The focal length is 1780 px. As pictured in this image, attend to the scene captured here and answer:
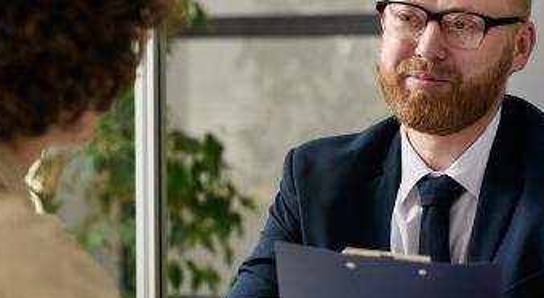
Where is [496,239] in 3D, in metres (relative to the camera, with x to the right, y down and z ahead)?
(0.33, 0.13, 2.65)

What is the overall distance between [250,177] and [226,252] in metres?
0.31

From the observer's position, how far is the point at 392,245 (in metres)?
2.76

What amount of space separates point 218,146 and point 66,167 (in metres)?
0.59

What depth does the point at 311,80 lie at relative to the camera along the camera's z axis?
579 cm

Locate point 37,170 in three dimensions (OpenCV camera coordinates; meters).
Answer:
(-0.67, 0.06, 5.05)

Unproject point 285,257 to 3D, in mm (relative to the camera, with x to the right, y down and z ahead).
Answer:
(17, 134, 2215)

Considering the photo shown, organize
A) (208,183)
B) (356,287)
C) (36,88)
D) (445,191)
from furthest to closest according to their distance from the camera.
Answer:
(208,183), (445,191), (356,287), (36,88)

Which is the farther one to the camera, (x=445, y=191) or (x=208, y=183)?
(x=208, y=183)

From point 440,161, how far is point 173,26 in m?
1.06

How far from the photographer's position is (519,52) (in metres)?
2.86

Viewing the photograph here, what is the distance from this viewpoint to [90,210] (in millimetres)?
6026

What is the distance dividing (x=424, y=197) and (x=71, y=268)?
126 centimetres

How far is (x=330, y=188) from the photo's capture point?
2809 millimetres

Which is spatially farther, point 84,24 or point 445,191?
point 445,191

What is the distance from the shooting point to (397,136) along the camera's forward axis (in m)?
2.84

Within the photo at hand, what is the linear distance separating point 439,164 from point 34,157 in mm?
1189

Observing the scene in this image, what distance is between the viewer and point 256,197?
586cm

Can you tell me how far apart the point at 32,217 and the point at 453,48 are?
136 cm

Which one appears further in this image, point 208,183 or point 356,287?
point 208,183

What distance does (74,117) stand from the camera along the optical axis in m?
1.68

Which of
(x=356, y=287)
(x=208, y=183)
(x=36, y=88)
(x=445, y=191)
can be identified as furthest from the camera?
(x=208, y=183)

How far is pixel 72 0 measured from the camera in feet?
5.33
